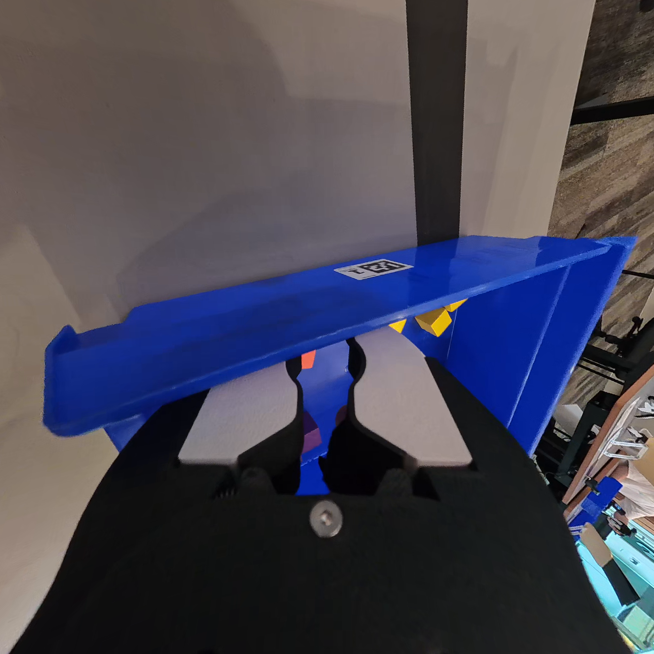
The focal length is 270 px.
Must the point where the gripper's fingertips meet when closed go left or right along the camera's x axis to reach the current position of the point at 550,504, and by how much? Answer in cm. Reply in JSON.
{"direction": "right", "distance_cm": 4.6}

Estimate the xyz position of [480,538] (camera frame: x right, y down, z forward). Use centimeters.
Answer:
(2.6, 3.6, 4.7)

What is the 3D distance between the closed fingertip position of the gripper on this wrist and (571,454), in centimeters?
250.3

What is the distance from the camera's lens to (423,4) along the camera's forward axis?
151 millimetres

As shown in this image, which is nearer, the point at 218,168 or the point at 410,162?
the point at 218,168

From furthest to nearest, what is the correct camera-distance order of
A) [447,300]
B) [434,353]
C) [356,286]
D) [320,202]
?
[434,353] > [320,202] > [356,286] > [447,300]

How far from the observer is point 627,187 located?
1.959 m

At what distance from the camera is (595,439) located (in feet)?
5.143

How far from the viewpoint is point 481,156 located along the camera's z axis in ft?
0.708

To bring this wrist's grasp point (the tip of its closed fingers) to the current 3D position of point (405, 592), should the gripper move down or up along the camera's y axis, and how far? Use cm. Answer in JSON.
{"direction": "down", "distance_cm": 4.8}

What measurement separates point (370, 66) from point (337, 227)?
8.5cm

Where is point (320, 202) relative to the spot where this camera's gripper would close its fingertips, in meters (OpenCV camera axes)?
(-0.004, -0.068, 0.025)

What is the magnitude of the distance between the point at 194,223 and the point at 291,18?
104 mm

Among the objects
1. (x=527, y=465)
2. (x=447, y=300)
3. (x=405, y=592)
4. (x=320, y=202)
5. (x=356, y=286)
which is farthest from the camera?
(x=320, y=202)

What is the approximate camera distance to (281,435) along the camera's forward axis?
2.70 inches

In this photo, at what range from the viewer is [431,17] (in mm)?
156

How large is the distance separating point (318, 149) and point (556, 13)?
0.695 feet

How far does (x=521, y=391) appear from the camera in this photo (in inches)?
9.81

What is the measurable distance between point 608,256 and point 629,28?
7.096 ft

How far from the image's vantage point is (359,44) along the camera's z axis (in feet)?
0.473

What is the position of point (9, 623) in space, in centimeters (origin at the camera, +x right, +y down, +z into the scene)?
(-21.0, 19.5, 18.1)

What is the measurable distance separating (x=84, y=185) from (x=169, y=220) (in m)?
0.032

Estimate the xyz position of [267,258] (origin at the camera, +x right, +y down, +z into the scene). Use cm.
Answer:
(-3.6, -4.2, 16.6)

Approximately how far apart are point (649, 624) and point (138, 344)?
26.381 ft

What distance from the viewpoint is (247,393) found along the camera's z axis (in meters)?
0.079

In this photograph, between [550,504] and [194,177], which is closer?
[550,504]
